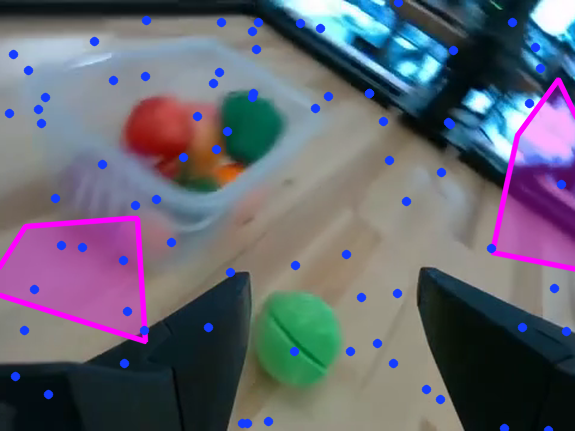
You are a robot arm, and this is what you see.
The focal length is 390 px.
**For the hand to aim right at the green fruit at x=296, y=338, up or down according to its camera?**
down

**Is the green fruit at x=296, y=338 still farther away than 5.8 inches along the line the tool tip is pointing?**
no

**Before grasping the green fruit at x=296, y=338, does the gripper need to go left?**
yes

